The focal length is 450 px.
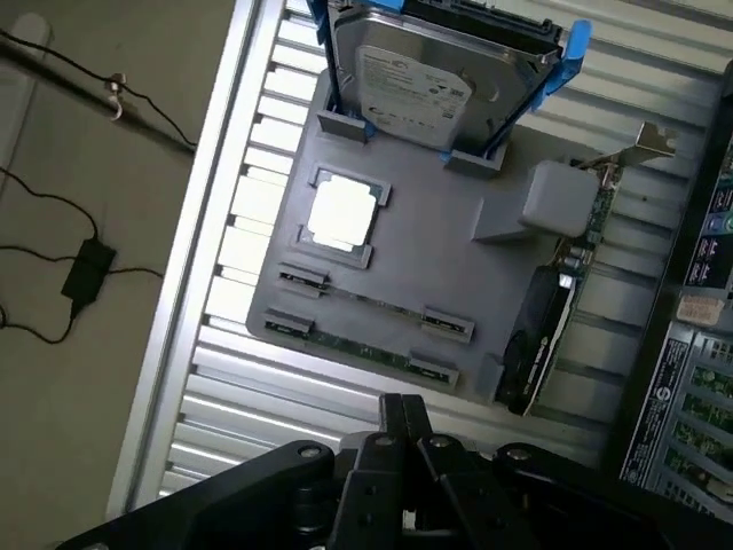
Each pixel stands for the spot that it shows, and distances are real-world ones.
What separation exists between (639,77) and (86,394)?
1437 millimetres

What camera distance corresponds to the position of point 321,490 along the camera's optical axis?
98 mm

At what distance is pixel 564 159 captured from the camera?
0.983 ft

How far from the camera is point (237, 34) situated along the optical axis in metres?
0.340

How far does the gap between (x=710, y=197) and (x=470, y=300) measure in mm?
184

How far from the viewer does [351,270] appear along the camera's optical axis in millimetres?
336

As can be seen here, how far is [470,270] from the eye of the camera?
33.5 cm

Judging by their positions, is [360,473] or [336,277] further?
[336,277]

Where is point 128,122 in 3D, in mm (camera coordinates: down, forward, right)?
(-193, 543, -288)

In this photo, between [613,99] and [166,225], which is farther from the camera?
[166,225]

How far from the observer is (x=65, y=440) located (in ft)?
4.160

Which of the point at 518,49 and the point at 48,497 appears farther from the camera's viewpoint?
the point at 48,497

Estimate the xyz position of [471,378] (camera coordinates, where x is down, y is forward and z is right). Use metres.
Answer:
(0.074, 0.338, 0.079)

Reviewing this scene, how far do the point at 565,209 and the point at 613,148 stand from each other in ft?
0.625

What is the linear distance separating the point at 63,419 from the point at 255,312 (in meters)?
1.262

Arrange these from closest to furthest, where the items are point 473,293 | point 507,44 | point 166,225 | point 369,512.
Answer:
point 369,512 < point 507,44 < point 473,293 < point 166,225

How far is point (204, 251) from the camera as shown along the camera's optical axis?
34.9 centimetres

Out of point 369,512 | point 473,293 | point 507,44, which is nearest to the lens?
point 369,512

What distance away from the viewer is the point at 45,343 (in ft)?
4.121

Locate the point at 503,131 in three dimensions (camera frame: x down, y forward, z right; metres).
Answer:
(-0.087, 0.261, 0.080)

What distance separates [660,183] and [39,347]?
1.490 meters

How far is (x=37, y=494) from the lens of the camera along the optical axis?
1.278m

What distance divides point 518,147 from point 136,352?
1.218 meters
